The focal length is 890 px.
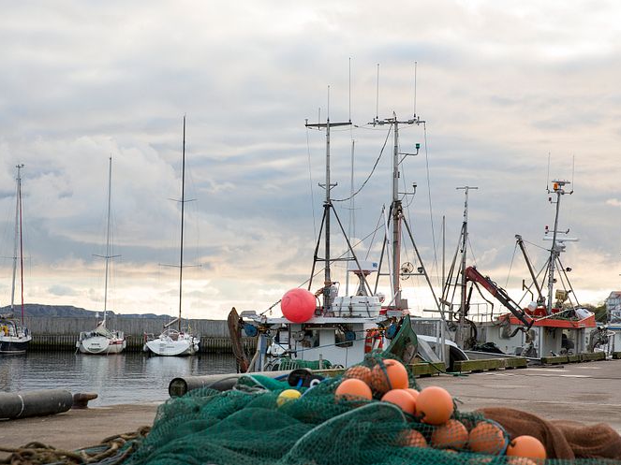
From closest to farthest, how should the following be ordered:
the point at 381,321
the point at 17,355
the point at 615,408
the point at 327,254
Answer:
the point at 615,408 → the point at 381,321 → the point at 327,254 → the point at 17,355

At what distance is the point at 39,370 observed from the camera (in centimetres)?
5245

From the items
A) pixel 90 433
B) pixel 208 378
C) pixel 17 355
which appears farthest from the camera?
pixel 17 355

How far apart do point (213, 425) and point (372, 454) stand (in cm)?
130

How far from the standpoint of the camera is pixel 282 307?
23209 mm

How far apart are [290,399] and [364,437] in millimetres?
900

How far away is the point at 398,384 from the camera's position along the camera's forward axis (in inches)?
262

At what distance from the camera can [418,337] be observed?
25495 mm

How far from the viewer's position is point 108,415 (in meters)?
11.3

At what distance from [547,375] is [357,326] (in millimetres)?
5668

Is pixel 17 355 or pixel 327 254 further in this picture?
pixel 17 355

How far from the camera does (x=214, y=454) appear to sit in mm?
5555

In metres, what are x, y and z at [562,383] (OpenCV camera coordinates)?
(5.96, 3.57, 21.10)

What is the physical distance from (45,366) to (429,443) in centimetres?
5391

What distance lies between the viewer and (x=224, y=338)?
78.0 metres

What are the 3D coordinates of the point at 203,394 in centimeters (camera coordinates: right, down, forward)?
(-87, 133, 733)

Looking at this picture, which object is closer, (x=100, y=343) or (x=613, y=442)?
(x=613, y=442)

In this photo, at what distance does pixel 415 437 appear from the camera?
5863 millimetres

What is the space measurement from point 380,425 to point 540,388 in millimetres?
14032

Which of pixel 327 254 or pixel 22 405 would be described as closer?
pixel 22 405

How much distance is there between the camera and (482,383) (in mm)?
20161

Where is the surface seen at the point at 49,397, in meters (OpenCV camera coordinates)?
(-3.18, 2.01, 10.89)

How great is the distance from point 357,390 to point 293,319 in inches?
657
